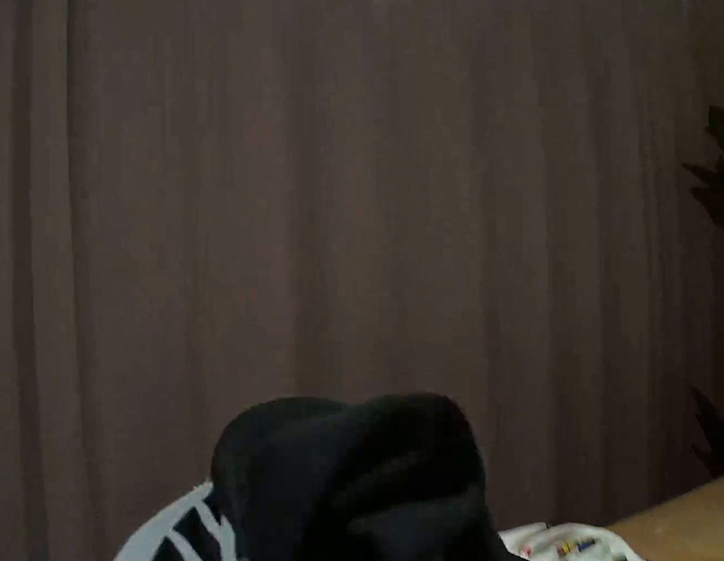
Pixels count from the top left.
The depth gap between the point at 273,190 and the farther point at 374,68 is 0.161 metres.
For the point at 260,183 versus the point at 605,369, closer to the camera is the point at 260,183.
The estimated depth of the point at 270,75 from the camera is 1.017 metres.
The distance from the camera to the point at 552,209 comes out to 1.348 metres.
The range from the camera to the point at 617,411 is 1.420 metres.
